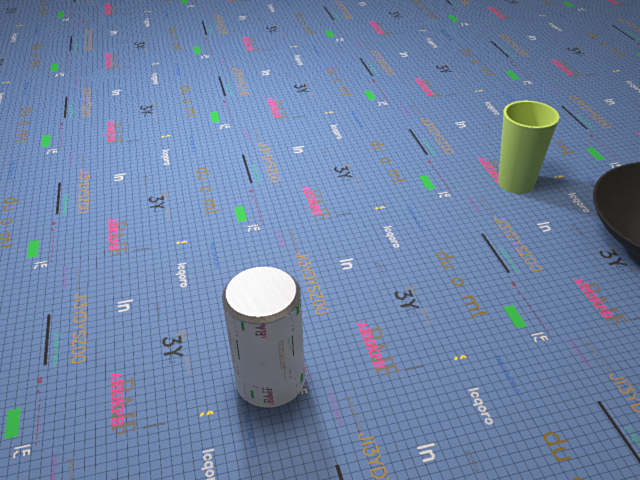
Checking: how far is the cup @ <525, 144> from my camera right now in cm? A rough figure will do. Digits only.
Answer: 79
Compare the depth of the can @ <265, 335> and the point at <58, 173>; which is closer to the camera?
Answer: can @ <265, 335>
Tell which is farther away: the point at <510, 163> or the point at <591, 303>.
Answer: point at <510, 163>
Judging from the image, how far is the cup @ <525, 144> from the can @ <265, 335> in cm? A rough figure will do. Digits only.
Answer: 43
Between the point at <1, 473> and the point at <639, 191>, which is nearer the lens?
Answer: point at <1, 473>
